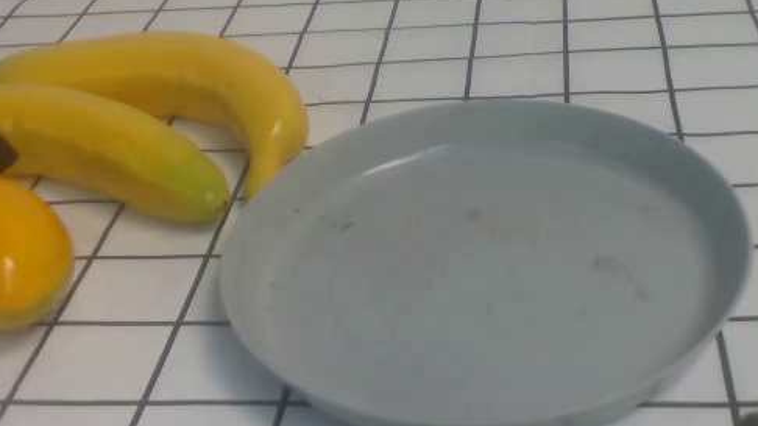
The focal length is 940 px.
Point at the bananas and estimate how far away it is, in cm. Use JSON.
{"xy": [153, 71], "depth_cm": 43.4}
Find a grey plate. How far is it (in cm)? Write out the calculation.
Location: (479, 275)
Endpoints: (222, 273), (749, 273)
Apparent span = 749 - 222 = 527 px
Physical span ≈ 18.4 cm
Distance from the camera = focal length × physical span / apparent span = 940 × 18.4 / 527 = 32.8 cm
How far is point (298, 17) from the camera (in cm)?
54.3
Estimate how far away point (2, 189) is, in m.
0.347
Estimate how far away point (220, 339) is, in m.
0.340
